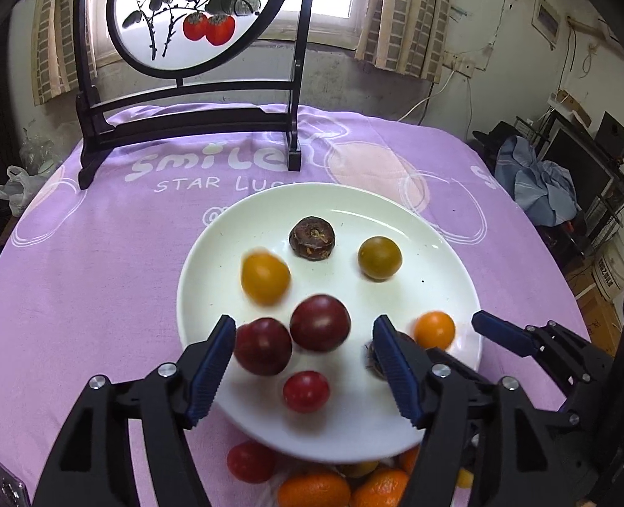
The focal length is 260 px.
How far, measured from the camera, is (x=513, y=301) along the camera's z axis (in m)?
0.24

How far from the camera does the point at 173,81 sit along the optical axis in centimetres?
71.1

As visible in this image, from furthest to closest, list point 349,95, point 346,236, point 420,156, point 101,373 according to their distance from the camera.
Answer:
point 349,95 → point 420,156 → point 346,236 → point 101,373

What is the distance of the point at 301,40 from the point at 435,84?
36.48 inches

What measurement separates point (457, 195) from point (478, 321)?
0.874 feet

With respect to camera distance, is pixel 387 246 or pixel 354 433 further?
pixel 387 246

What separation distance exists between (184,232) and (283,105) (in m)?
0.38

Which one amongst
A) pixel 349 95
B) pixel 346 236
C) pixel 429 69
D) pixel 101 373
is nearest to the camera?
pixel 101 373

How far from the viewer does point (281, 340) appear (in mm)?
151

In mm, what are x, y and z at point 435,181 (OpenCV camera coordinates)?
(199, -115, 366)

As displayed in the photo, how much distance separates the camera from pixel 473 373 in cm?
10.4

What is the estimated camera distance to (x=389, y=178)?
351mm

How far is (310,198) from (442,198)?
0.697 feet

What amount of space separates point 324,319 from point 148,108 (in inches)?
22.40

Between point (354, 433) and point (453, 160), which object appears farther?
point (453, 160)

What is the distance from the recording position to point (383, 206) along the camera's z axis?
274mm

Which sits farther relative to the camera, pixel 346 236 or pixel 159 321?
pixel 346 236

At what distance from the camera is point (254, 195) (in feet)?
0.80

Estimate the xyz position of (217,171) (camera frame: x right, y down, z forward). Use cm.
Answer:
(-12.4, -10.9, 30.6)

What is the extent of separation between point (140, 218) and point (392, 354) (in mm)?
284

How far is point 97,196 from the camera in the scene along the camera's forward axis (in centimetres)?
25.7

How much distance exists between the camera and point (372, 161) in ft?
1.22

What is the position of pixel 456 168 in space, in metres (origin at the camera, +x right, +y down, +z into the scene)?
(0.276, -0.162, 0.412)
